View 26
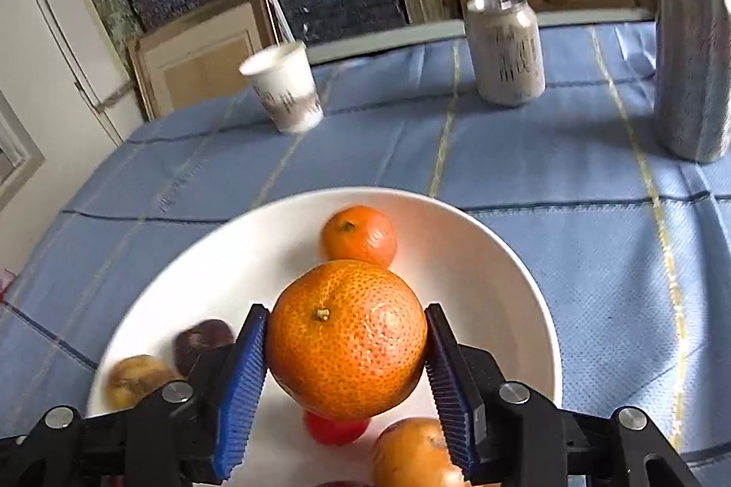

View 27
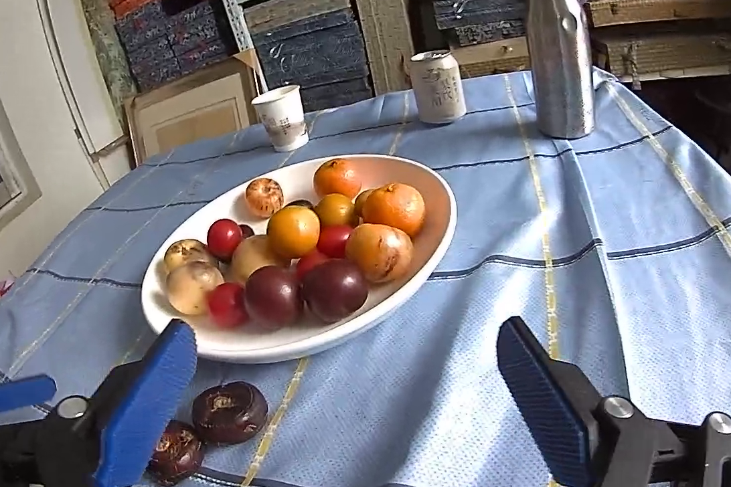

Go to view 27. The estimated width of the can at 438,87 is 6.6 centimetres.
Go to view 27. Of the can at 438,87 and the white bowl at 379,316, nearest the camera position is the white bowl.
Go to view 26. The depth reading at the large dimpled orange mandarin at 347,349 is 9.9 centimetres.
